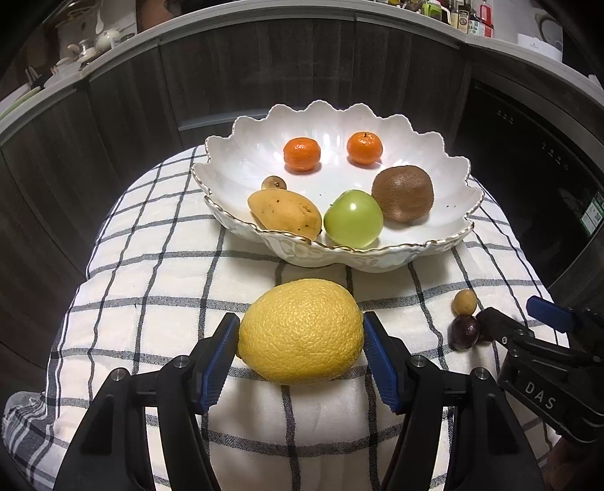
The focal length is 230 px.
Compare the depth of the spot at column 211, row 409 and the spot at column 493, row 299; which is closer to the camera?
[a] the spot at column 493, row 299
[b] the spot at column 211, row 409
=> [b] the spot at column 211, row 409
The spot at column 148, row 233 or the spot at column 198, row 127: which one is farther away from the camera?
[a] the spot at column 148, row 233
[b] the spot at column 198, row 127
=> [b] the spot at column 198, row 127
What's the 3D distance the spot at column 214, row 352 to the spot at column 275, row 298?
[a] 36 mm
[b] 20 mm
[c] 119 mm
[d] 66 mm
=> [a] 36 mm
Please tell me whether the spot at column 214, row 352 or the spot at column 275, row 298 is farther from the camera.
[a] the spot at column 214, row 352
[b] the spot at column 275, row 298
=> [b] the spot at column 275, row 298
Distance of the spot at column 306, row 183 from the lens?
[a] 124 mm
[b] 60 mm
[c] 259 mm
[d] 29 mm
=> [c] 259 mm
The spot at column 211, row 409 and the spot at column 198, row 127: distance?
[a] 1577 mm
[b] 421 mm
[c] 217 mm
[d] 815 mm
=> [d] 815 mm
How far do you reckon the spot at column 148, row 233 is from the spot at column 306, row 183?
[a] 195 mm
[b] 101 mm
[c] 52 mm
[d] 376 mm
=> [a] 195 mm
